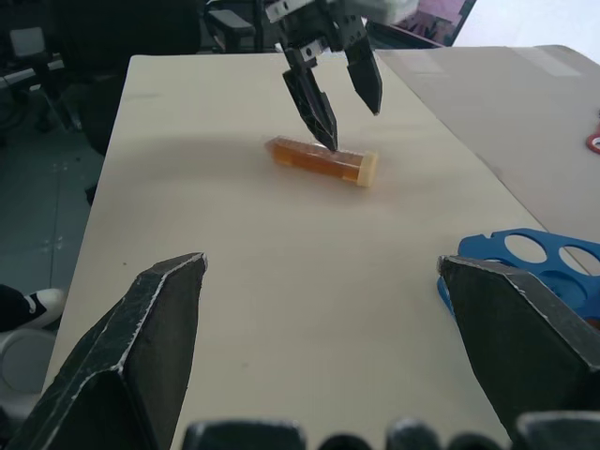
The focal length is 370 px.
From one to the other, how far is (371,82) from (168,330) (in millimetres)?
307

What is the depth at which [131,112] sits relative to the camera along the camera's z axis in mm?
442

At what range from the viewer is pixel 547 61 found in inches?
26.18

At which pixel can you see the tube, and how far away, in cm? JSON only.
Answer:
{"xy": [319, 157], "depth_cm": 34.6}

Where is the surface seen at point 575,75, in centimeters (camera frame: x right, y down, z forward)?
(47.5, -25.3, 62.3)

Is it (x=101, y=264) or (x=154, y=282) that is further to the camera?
(x=101, y=264)

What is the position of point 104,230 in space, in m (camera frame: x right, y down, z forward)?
(-0.157, 0.005, 0.303)

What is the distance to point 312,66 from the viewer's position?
0.289 metres

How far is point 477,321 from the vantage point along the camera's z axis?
8.3 centimetres

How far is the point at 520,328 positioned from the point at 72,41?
122.7cm

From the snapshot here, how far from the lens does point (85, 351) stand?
0.059 metres

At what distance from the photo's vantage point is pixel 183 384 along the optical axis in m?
0.080

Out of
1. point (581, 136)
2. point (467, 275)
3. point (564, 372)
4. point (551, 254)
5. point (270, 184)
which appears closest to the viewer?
point (564, 372)

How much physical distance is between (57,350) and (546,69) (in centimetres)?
78.8

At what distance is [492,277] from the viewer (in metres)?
0.077

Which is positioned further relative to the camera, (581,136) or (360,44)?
(581,136)

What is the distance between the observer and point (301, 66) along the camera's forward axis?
284mm

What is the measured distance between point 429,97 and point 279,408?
0.471 meters
